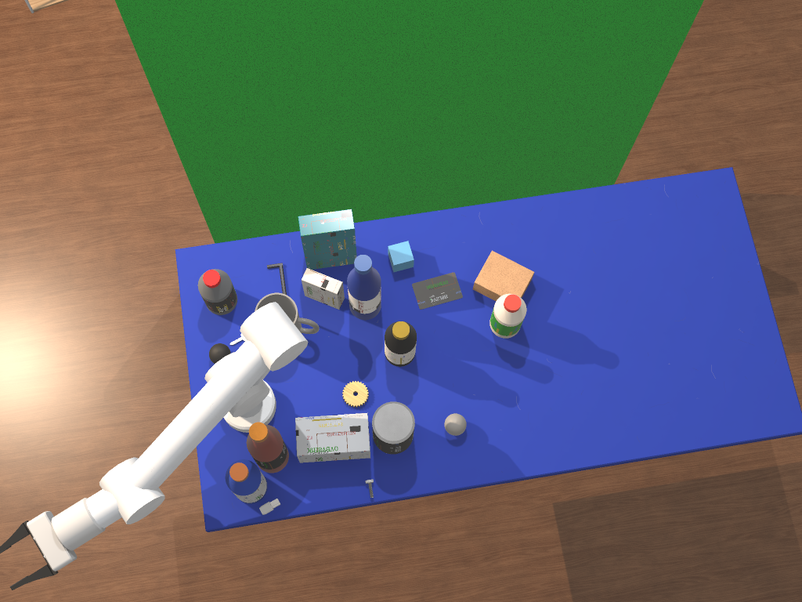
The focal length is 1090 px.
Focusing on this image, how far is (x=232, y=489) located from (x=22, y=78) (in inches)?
74.43

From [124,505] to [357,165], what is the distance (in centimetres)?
115.8

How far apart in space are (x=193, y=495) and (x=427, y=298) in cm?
110.5

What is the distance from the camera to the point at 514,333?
2.020m

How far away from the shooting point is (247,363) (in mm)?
1730

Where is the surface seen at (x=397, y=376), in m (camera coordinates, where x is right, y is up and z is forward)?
(-0.007, -0.140, 2.009)

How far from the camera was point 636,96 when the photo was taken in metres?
2.557

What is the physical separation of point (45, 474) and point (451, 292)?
1378 mm

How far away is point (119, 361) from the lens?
9.661 ft

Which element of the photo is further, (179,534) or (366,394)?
(179,534)

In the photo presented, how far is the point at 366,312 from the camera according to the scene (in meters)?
1.996

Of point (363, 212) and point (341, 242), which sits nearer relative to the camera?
point (341, 242)

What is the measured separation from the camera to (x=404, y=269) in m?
2.073

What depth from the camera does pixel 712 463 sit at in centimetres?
288.2

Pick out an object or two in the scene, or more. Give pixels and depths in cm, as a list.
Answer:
- plug (269,506): 192.0 cm
- box (502,277): 202.7 cm

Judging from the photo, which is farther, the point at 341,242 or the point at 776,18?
the point at 776,18

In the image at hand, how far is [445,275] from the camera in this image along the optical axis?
2071mm

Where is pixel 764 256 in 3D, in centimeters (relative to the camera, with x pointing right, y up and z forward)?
(102.7, 12.5, 306.7)
